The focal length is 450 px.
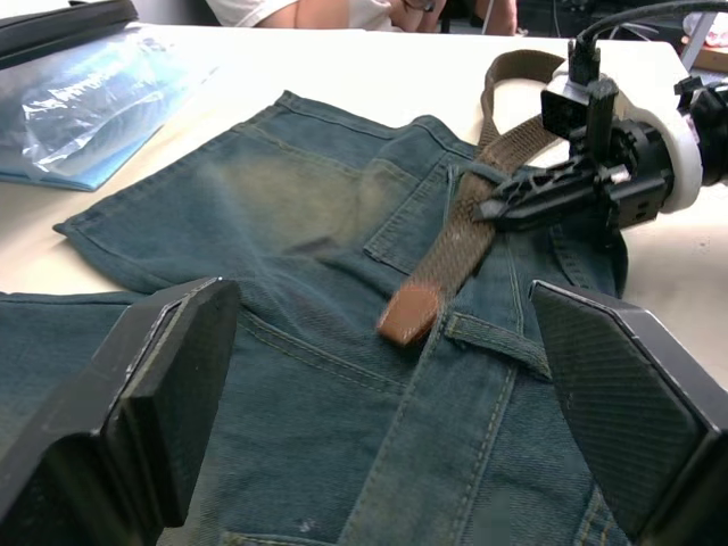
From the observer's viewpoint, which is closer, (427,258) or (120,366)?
(120,366)

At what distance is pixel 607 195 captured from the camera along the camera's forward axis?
0.790 feet

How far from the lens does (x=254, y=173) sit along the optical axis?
1.258ft

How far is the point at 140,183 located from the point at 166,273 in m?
0.127

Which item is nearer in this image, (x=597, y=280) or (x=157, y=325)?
(x=157, y=325)

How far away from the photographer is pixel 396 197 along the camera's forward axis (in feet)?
1.138

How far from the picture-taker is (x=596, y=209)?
0.870 feet

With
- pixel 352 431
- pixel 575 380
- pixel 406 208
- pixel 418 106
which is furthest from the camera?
pixel 418 106

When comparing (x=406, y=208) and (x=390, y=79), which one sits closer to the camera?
(x=406, y=208)

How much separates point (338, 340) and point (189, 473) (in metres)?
0.177

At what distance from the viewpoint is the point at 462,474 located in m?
0.193

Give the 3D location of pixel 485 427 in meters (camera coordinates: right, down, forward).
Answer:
(0.056, 0.070, 0.205)

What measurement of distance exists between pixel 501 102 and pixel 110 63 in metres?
0.380

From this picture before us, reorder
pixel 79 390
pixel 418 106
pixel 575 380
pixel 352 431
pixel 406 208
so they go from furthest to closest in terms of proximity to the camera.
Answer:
pixel 418 106, pixel 406 208, pixel 352 431, pixel 575 380, pixel 79 390

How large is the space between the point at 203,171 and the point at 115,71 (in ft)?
0.456

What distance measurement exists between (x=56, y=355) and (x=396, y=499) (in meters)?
0.209

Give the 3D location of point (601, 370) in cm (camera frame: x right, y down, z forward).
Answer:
(4.1, 1.7, 7.7)

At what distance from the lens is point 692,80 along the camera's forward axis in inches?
9.45

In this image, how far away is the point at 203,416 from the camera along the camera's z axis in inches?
3.01

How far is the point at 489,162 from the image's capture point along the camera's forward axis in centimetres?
33.6

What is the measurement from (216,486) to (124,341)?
0.535 ft

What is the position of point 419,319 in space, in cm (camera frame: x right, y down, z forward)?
(3.0, 2.5, 24.2)

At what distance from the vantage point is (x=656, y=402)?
6.3 centimetres
